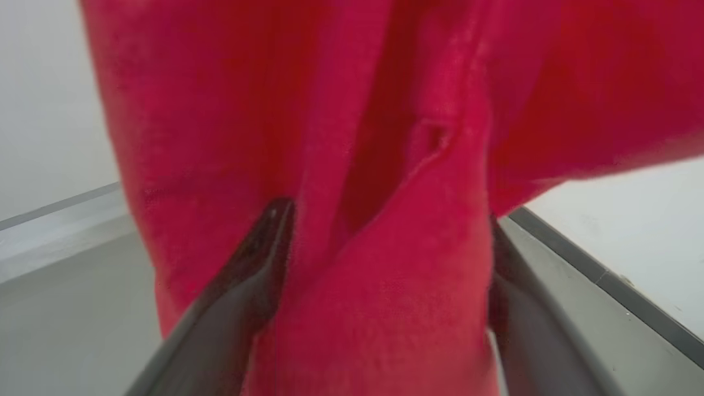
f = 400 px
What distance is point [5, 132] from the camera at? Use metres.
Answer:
0.589 metres
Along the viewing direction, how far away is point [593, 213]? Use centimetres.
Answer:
64.2 centimetres
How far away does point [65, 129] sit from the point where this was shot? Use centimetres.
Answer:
63.2 centimetres
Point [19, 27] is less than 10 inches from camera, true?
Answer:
No
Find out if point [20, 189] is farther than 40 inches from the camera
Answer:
No
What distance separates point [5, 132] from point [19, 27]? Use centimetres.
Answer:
15.8 centimetres
